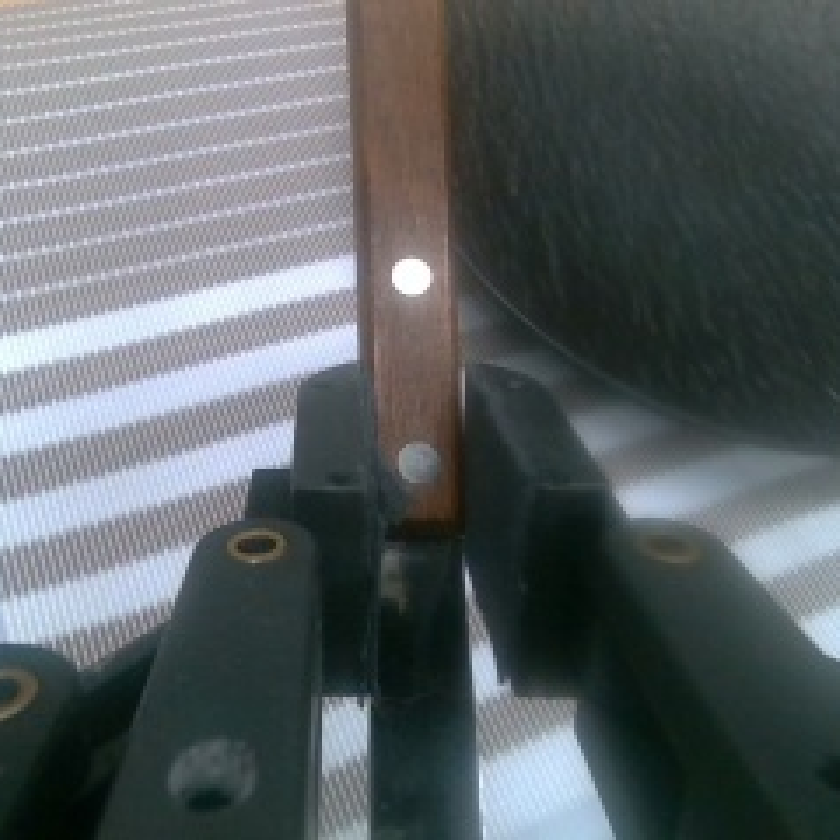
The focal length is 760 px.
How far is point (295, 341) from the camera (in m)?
0.20
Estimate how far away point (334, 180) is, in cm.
23.2
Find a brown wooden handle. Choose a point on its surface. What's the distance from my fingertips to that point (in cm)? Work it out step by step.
Where the fingertips would meet: at (407, 463), depth ~ 11.2 cm
Brown wooden handle: at (397, 36), depth ~ 11.1 cm
Ahead = object depth - fingertip depth = 11.1 - 11.2 = -0.1 cm
Right of the fingertips ~ -0.2 cm
Down from the fingertips ~ -6.3 cm
Distance = sqrt(ahead**2 + right**2 + down**2) = sqrt((-0.1)**2 + (-0.2)**2 + (-6.3)**2) = 6.3 cm
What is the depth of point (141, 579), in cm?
16.8
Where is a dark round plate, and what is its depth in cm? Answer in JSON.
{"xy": [757, 218], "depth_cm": 23.6}
